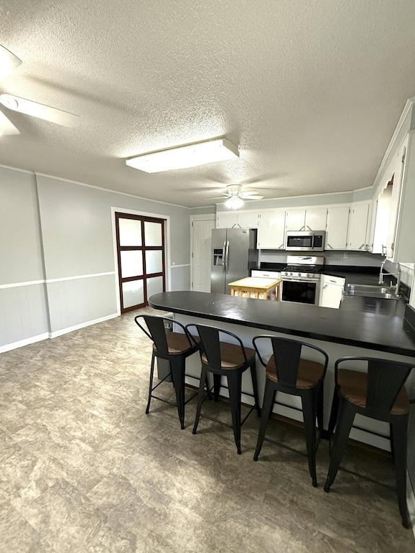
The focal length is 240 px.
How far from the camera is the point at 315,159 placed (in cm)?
280

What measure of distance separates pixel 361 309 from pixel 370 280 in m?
2.11

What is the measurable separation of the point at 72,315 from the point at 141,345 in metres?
1.47

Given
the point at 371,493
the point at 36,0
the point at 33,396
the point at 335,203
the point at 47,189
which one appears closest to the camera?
the point at 36,0

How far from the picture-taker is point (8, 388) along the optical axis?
8.21 feet

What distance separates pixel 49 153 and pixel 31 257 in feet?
5.18

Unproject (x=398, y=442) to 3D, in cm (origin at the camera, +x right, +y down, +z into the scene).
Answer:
(99, 85, 118)

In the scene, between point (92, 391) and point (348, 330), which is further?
point (92, 391)

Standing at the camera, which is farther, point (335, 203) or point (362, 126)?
point (335, 203)

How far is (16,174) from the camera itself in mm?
3327

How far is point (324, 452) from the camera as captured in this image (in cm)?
165

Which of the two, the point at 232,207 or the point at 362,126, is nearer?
the point at 362,126

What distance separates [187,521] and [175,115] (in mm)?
2636

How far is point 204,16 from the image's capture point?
1.07 meters

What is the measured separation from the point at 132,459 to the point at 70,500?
1.25 feet

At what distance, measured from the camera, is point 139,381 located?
2.59 meters

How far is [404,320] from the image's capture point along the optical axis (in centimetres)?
169

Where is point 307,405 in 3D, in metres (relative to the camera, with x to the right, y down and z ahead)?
(0.60, 0.77, 1.39)

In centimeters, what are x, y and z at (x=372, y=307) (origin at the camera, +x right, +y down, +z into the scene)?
(150, 28, 213)

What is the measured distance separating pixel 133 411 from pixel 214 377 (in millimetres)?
772

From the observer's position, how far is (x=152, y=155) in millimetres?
2605

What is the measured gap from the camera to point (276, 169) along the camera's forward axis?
10.5 ft

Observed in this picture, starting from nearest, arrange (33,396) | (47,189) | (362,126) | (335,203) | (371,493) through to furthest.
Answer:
(371,493) < (362,126) < (33,396) < (47,189) < (335,203)
